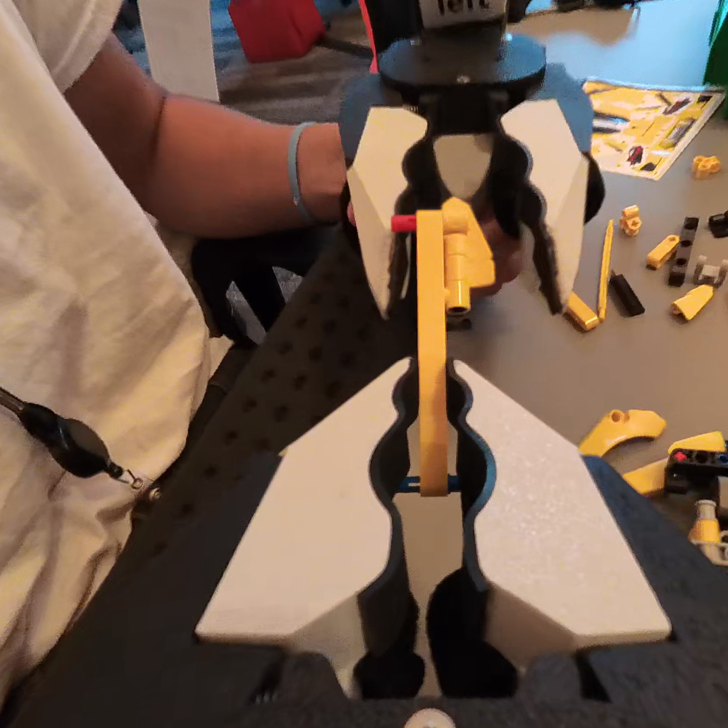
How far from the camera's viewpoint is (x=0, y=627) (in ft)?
0.831

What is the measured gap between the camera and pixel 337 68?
270.9 centimetres

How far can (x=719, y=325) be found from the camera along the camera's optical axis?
0.228 metres

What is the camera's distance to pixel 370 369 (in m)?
0.270

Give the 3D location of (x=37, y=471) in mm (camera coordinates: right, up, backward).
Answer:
(-167, -60, -277)

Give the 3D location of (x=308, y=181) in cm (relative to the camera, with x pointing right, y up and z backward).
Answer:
(-3.3, 12.7, -36.7)

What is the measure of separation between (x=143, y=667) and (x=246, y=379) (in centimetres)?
24.0

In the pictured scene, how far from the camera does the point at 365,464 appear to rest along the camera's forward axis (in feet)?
0.303

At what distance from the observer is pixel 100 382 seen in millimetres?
313

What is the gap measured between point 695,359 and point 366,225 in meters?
0.183

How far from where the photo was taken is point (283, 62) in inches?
118.79

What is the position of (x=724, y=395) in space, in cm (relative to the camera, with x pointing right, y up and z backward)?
(17.7, -1.6, -20.4)

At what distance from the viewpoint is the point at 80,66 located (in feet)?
1.113

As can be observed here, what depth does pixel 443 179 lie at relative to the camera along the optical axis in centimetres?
22.7
